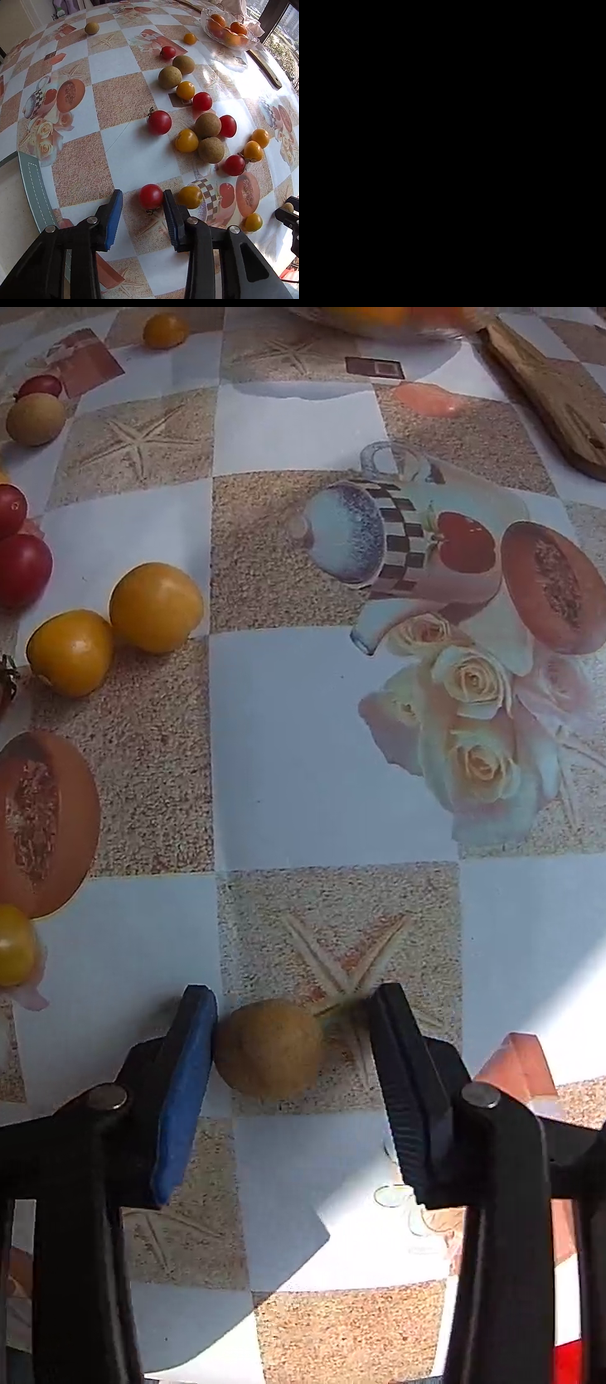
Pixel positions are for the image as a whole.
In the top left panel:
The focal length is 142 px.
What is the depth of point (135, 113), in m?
0.140
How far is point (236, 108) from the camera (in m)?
0.143
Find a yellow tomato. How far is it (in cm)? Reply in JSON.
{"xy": [190, 197], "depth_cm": 10.9}
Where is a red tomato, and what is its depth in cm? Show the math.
Position in the image: (151, 196)
Endpoints: (140, 204), (161, 189)
Size in the image = √((161 − 140)² + (204 − 189)²) = 26 px
Physical size ≈ 2.1 cm
Distance from the camera = focal length × physical size / size in the image = 142 × 2.1 / 26 = 11.5 cm
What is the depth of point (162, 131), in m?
0.122
